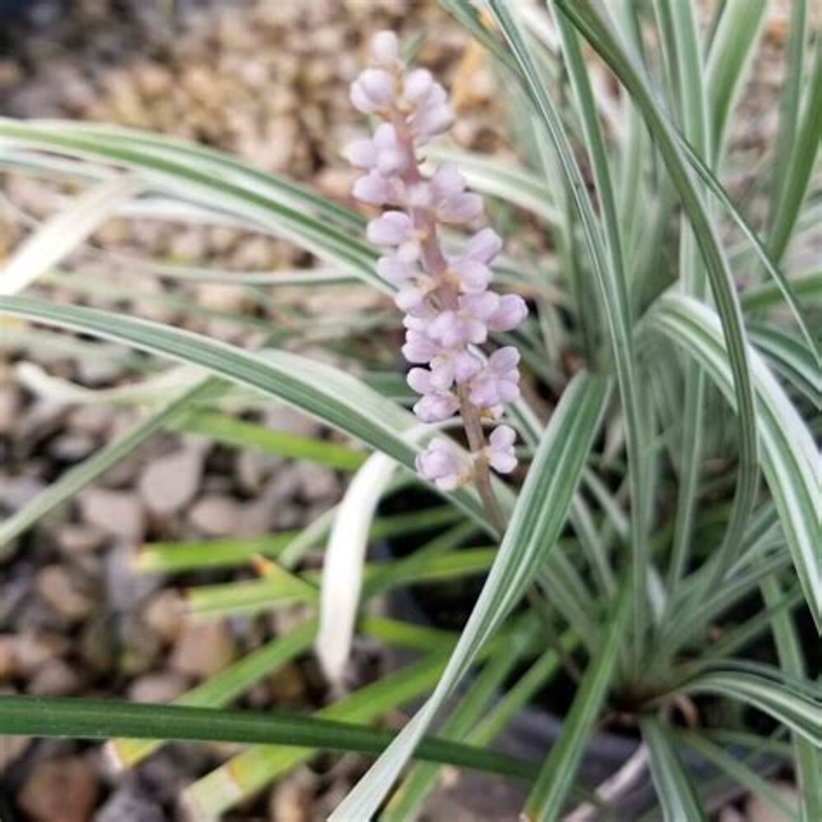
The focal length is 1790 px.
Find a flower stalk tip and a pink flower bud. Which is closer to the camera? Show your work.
Flower stalk tip: at (436, 274), depth ≈ 24.8 cm
Pink flower bud: at (443, 465), depth ≈ 27.7 cm
Compare the depths: 24.8 < 27.7
Closer: flower stalk tip
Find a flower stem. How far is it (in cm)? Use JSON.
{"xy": [481, 460], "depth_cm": 27.9}
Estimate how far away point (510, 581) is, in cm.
29.0
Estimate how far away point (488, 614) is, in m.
0.278
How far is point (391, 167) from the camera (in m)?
0.238
